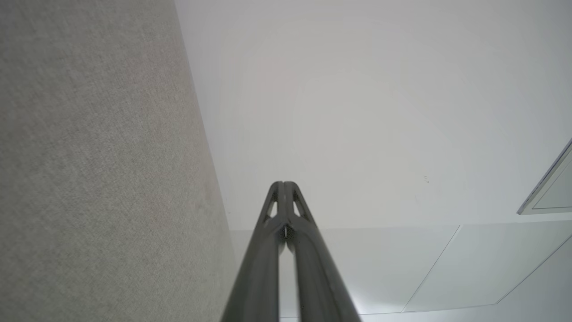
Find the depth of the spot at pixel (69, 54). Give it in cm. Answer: Roughly 13.8 cm
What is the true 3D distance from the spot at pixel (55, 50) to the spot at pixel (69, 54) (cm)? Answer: Roughly 0.9 cm
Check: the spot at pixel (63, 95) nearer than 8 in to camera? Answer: Yes
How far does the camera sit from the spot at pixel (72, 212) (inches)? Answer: Roughly 5.4 in
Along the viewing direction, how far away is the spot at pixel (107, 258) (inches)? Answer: Roughly 6.4 in
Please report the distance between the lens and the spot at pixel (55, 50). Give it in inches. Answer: Roughly 5.1 in
